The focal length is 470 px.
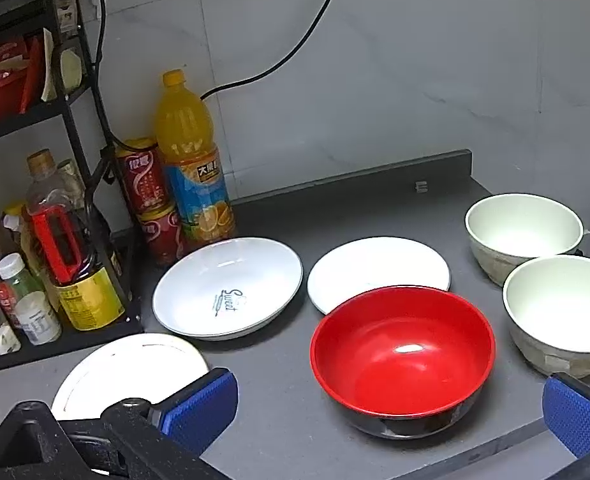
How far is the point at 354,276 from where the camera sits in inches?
24.09

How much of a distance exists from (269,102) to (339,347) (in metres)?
0.411

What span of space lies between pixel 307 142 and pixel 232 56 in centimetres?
18.4

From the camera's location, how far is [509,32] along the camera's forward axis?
27.78 inches

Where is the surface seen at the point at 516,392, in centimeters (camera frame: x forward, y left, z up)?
(41.7, -21.7, -15.3)

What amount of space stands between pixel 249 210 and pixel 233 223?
61mm

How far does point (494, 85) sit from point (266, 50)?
0.402 metres

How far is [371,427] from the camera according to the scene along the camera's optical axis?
0.370 metres

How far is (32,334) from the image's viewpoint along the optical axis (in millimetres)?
583

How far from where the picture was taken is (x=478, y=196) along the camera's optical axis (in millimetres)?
753

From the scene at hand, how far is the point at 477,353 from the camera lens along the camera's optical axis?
16.04 inches

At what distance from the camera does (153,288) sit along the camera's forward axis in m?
0.688

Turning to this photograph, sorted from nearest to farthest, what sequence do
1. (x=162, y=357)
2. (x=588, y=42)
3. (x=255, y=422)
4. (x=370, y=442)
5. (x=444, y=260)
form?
(x=370, y=442) < (x=255, y=422) < (x=162, y=357) < (x=444, y=260) < (x=588, y=42)

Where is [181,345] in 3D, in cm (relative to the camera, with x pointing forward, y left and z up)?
(52.4, 13.3, -11.7)

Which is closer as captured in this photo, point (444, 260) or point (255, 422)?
point (255, 422)

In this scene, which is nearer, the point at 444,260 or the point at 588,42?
the point at 444,260

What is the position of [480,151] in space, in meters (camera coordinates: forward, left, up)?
(0.817, -0.337, 0.167)

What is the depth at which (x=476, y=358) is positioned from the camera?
1.330 feet

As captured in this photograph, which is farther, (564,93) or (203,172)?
(564,93)

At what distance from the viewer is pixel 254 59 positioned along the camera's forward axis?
0.668m

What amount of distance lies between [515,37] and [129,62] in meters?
0.633

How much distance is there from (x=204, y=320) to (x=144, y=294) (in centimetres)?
13.4

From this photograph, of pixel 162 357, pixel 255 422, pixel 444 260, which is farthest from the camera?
pixel 444 260
